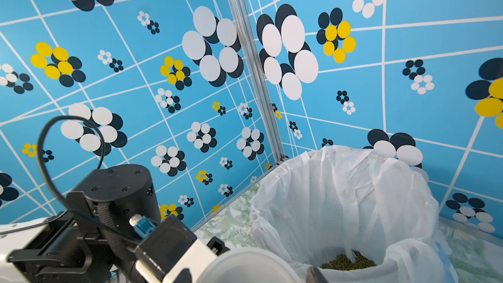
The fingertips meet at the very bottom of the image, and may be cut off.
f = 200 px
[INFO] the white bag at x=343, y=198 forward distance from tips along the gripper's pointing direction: 270mm
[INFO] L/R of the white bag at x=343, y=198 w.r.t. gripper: right
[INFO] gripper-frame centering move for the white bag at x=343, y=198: 199mm right / 146mm down
